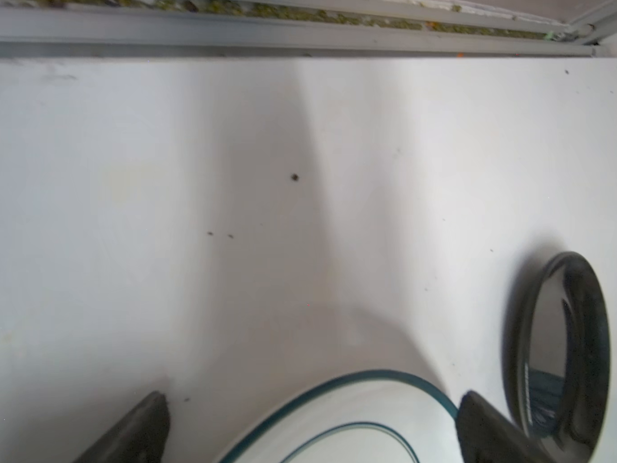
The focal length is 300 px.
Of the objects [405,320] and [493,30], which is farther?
[493,30]

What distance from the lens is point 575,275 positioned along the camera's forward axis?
0.741ft

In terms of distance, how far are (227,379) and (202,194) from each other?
0.194 feet

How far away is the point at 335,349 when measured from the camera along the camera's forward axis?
0.419 ft

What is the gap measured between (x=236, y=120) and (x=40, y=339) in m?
0.084

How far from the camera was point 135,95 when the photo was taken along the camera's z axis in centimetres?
9.6

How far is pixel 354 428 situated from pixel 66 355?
0.106 meters

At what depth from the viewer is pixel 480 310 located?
0.609 ft

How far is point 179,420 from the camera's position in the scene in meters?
0.095

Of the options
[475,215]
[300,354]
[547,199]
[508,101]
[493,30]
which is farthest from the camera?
[493,30]

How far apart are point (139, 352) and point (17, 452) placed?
32 millimetres

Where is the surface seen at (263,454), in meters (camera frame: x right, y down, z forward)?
(-0.016, 0.073, 0.105)

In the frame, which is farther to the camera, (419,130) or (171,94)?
(419,130)

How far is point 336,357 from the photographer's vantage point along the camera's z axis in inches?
5.03

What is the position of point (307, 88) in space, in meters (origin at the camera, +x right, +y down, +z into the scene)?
(0.000, -0.057, 0.130)

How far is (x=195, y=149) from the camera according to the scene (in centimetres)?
10.3

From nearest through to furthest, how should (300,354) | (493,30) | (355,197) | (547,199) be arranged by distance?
1. (300,354)
2. (355,197)
3. (547,199)
4. (493,30)

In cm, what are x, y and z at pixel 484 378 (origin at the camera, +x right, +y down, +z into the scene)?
(10.8, 8.4, 18.4)

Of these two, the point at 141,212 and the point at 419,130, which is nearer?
the point at 141,212

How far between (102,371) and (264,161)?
8.0 cm

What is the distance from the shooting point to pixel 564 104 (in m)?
0.274

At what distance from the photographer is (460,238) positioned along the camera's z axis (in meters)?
0.180

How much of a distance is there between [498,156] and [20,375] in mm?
256
